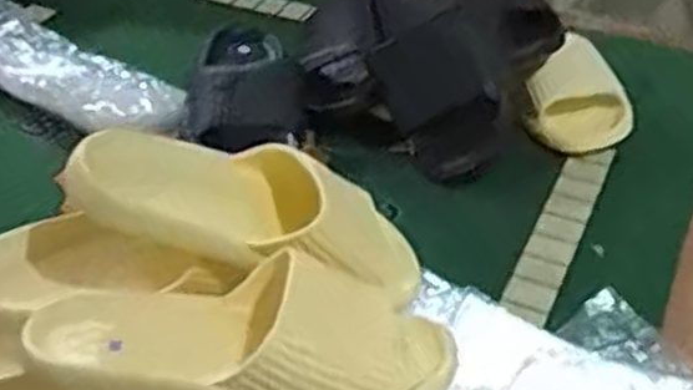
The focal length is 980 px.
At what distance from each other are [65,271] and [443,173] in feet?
1.225

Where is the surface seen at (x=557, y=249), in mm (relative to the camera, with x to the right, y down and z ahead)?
(172, 45, 806)

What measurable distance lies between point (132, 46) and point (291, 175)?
485 mm

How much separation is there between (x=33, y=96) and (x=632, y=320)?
0.595 m

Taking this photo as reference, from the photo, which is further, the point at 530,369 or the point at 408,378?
the point at 530,369

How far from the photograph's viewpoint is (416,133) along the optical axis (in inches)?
34.91

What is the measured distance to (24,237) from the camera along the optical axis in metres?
0.644

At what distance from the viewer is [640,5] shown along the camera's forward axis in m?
1.443

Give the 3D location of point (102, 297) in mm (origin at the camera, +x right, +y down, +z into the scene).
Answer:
(-146, 61, 583)

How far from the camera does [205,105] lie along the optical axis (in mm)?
911

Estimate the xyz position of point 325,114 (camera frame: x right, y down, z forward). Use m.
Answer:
(-0.019, -0.075, 0.903)

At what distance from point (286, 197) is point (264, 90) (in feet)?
0.930

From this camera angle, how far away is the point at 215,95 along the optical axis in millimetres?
914

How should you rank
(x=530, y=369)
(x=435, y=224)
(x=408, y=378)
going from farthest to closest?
(x=435, y=224), (x=530, y=369), (x=408, y=378)

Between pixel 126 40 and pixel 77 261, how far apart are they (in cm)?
47.6

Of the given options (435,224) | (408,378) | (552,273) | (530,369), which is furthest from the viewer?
(435,224)

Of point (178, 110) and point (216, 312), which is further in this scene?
point (178, 110)

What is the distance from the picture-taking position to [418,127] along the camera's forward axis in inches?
34.96

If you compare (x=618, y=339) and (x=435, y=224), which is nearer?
(x=618, y=339)

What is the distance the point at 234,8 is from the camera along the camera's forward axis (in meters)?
1.111

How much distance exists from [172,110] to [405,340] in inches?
16.50

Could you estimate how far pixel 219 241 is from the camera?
2.035 ft

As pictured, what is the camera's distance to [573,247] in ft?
2.661
